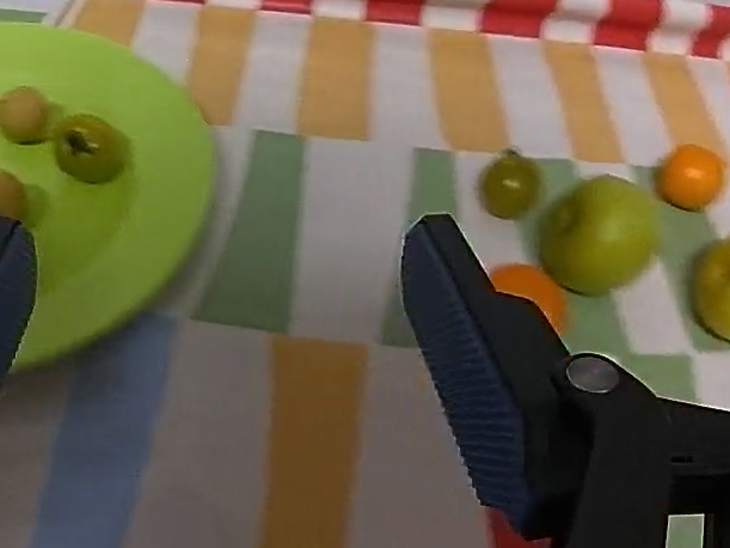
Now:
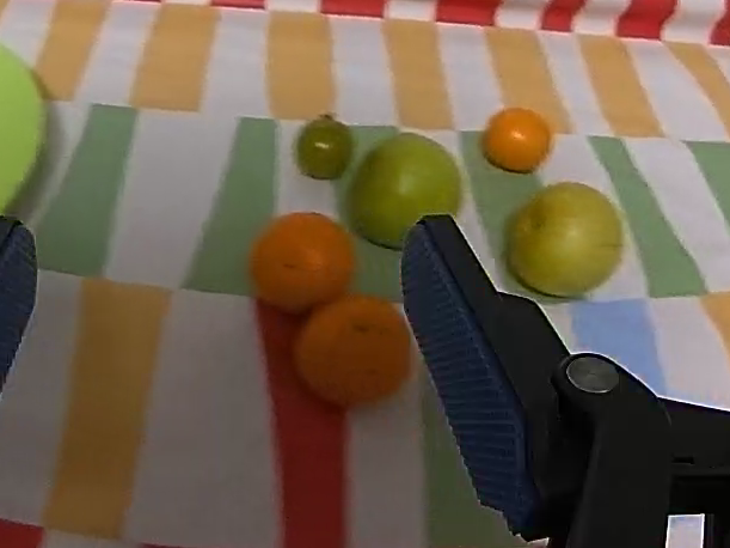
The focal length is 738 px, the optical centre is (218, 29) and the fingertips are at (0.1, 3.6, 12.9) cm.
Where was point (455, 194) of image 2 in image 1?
[650, 241]
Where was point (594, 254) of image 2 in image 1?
out of view
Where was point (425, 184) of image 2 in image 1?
[631, 232]
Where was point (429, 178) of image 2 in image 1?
[635, 225]
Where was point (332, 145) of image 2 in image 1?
[521, 183]
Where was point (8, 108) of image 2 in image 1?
[167, 134]
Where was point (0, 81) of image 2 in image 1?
[152, 103]
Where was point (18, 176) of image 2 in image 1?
[195, 215]
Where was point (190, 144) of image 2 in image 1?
[366, 177]
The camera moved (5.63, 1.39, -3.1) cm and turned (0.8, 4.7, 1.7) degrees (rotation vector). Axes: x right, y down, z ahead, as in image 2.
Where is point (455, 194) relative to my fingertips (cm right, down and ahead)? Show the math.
In image 1: (650, 241)
Lens distortion: too large to triangulate
Depth by eye ≈ 29.3 cm
Right of the camera ≈ 9.9 cm
Down from the camera ≈ 6.9 cm
Offset = (right, down, depth) − fingertips = (9.9, 6.9, 29.3) − (0.1, 3.6, 12.9) = (9.8, 3.3, 16.4) cm
Between the fingers? no
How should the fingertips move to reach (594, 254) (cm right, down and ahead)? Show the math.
In image 1: out of view, so can't triangulate
Depth by eye ≈ 26.0 cm
Right of the camera ≈ 15.1 cm
Down from the camera ≈ 9.1 cm
Offset = (right, down, depth) − fingertips = (15.1, 9.1, 26.0) − (0.1, 3.6, 12.9) = (15.0, 5.5, 13.1) cm
Between the fingers? no
